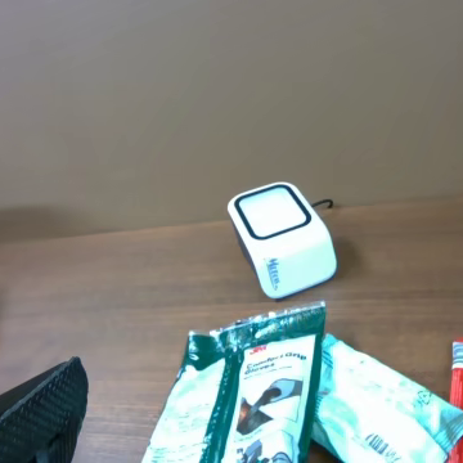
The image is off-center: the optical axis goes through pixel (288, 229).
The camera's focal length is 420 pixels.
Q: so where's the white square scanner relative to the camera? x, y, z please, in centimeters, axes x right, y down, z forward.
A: (-0.3, 0.9, 44.3)
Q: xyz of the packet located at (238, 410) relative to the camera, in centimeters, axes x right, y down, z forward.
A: (-3.5, 12.7, 29.2)
